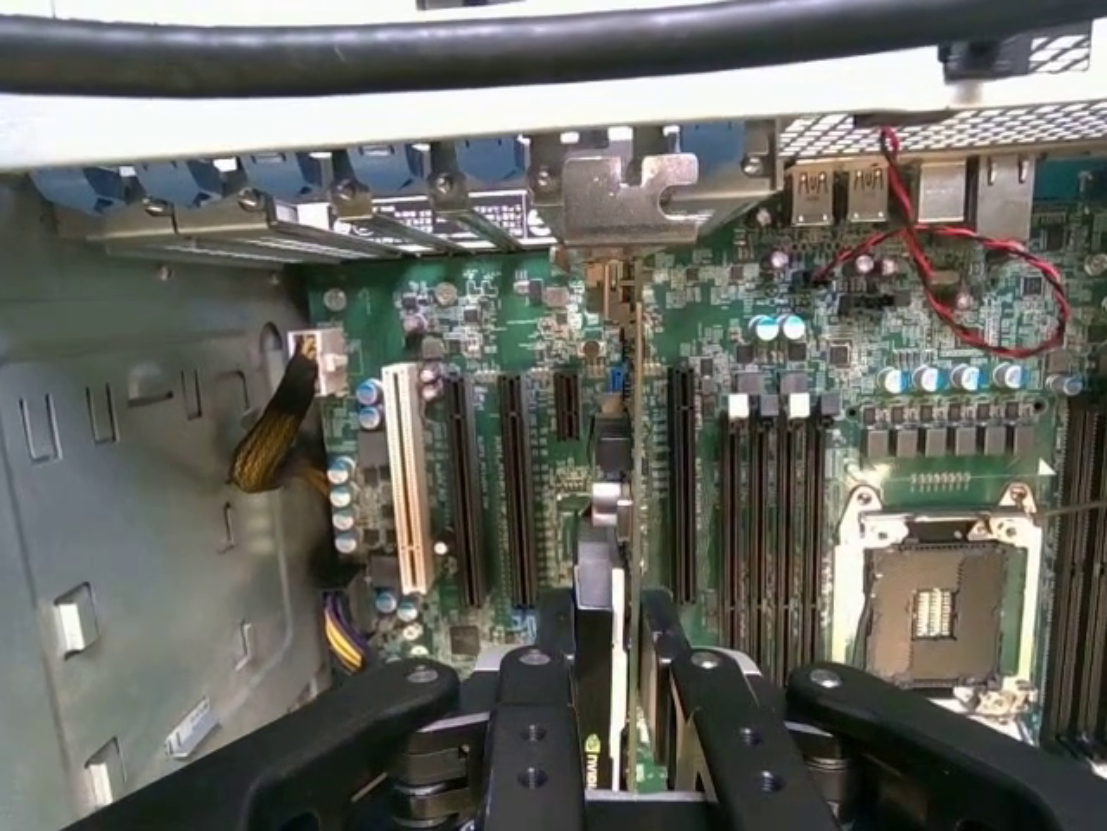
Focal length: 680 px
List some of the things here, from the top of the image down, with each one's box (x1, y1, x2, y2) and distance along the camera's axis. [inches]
blue plastic clip: [680, 121, 744, 177], 4.8 in
blue plastic clip: [455, 135, 526, 184], 4.9 in
blue plastic clip: [332, 144, 426, 196], 4.9 in
blue plastic clip: [239, 152, 323, 199], 5.0 in
blue plastic clip: [135, 161, 223, 208], 5.0 in
blue plastic clip: [31, 168, 126, 215], 5.0 in
green motherboard: [308, 201, 1107, 741], 9.7 in
black cable bundle: [228, 351, 325, 493], 7.6 in
white PCI slot: [382, 364, 434, 594], 9.6 in
black memory slot: [668, 367, 697, 604], 9.5 in
black memory slot: [554, 370, 581, 441], 9.6 in
black memory slot: [498, 374, 538, 608], 9.9 in
black memory slot: [445, 376, 488, 608], 10.2 in
black memory slot: [1041, 398, 1107, 753], 10.2 in
black memory slot: [720, 416, 751, 653], 10.2 in
black memory slot: [797, 416, 827, 665], 9.9 in
black memory slot: [745, 417, 773, 672], 9.4 in
CPU socket: [832, 483, 1043, 691], 10.1 in

